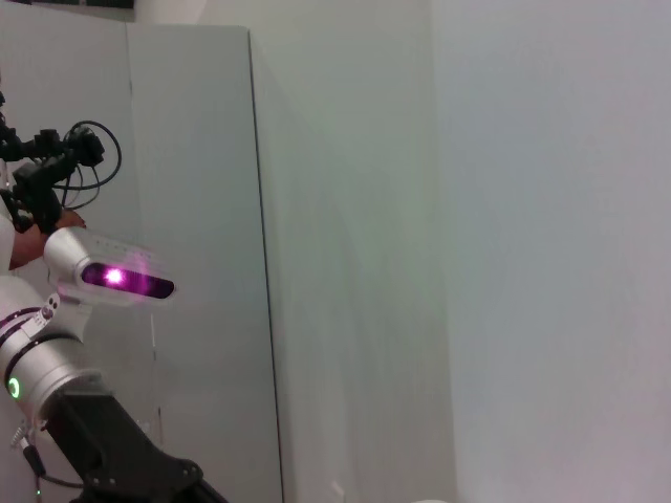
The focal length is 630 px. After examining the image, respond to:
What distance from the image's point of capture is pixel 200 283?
63.48 inches

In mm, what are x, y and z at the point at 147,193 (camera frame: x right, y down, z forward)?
(-480, -149, 1567)

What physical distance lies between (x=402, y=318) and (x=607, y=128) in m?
0.608

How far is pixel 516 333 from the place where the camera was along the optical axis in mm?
677

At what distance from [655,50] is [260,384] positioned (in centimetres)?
136.7

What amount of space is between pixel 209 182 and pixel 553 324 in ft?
3.814

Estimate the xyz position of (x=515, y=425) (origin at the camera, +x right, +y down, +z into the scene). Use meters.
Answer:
(0.188, 0.188, 0.696)

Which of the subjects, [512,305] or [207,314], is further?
[207,314]

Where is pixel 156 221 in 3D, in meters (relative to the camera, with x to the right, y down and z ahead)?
(-0.459, -0.079, 1.574)

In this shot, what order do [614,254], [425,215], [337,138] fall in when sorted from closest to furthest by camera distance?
[614,254] → [425,215] → [337,138]

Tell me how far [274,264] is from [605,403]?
3.787 ft

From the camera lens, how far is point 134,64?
1.560 m

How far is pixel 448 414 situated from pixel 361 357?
0.970 ft

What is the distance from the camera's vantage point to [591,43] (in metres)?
0.543

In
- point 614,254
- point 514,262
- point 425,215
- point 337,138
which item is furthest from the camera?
point 337,138

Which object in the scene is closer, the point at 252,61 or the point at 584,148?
the point at 584,148

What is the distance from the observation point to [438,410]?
3.306ft

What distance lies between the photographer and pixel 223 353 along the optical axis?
1639 millimetres

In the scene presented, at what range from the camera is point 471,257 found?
0.740 meters

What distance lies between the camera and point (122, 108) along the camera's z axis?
5.078 feet

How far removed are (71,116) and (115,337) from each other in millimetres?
536

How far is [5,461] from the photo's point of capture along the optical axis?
164.3 cm
